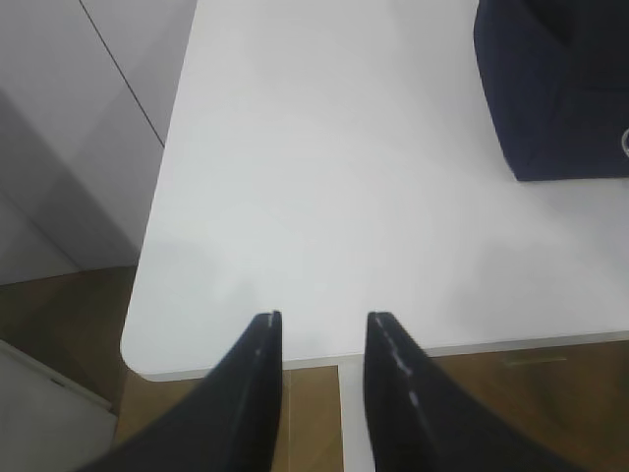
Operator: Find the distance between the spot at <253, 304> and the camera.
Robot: approx. 36.7 cm
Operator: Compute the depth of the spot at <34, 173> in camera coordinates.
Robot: approx. 99.7 cm
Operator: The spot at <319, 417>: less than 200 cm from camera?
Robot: yes
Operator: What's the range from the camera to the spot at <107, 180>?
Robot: approx. 102.8 cm
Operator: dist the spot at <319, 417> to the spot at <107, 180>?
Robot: approx. 66.8 cm
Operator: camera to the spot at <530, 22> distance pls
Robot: approx. 32.9 cm
